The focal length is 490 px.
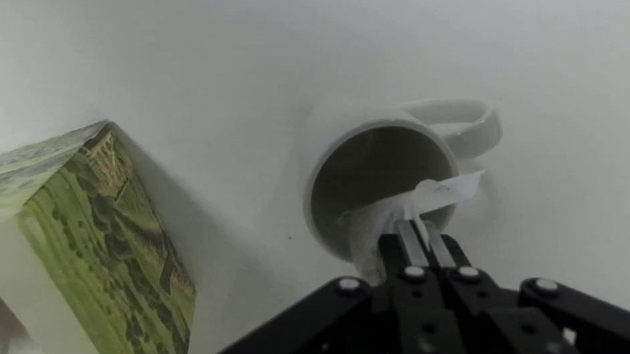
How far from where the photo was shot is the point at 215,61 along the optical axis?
0.942 feet

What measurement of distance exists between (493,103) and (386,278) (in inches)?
8.75

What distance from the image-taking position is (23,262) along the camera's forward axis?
0.17 metres

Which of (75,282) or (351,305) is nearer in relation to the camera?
(351,305)

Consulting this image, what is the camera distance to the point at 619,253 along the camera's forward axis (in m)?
0.38

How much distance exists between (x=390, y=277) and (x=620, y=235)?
32.7 centimetres

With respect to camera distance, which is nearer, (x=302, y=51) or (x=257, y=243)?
(x=302, y=51)

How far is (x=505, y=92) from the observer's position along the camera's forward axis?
1.048 ft

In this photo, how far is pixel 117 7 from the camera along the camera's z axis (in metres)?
0.27

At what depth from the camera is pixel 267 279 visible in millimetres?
347

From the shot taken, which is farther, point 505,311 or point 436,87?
point 436,87

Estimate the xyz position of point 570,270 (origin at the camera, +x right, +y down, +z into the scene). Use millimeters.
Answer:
(205, 75, 383)

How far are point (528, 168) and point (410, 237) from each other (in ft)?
0.74

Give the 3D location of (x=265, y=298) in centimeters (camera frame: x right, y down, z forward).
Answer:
(-3.6, 8.8, 35.3)

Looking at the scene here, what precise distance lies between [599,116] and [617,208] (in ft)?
0.26

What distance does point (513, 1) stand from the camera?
0.979 ft

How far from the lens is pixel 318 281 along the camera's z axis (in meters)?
0.35

